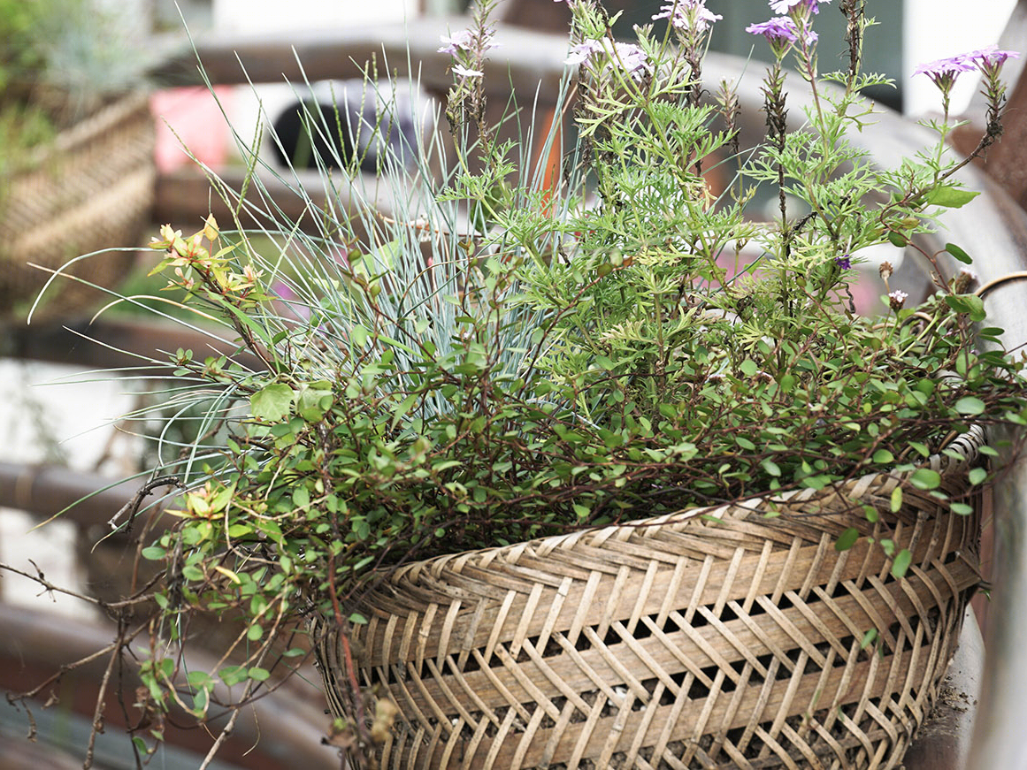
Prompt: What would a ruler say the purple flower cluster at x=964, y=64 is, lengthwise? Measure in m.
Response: 0.050

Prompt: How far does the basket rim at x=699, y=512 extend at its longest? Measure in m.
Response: 0.295

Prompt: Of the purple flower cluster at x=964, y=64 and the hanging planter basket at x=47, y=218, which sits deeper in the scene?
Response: hanging planter basket

